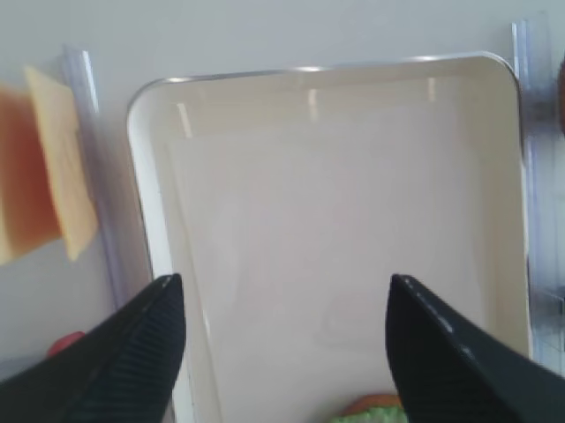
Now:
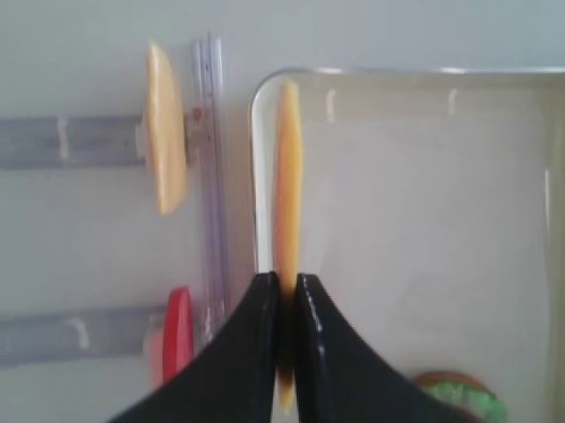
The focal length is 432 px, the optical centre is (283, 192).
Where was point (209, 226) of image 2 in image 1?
[105, 258]
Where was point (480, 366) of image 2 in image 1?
hidden
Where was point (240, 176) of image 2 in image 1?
[133, 201]
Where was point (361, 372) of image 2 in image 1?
on the gripper
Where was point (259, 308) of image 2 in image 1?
on the gripper
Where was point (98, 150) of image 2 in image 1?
out of view
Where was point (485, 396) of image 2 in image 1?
hidden
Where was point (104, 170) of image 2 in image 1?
out of view
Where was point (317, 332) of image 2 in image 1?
on the gripper
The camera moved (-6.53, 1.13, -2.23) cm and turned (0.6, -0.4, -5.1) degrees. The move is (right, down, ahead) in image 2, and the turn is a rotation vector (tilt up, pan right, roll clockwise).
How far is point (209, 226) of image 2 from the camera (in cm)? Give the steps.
Same point in image 1: (105, 258)
Lens distortion: small
Without the rotation = (105, 258) rotated by (-0.6, 0.4, 5.1) degrees = (103, 246)
Parallax in x = 103 − 209 = -106 px
Pixels from centre = 103 − 283 = -180 px
Depth = (focal length × move right − pixels from centre × move ahead) ÷ parallax = (432 × (-6.53) − (-180) × (-2.23)) ÷ (-106) = (-2820.96 − 401.4) ÷ (-106) = -3222.36 ÷ (-106) = 30.4 cm
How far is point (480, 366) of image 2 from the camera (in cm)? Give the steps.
Same point in image 1: hidden, so can't triangulate
Depth by eye ≈ 34.1 cm
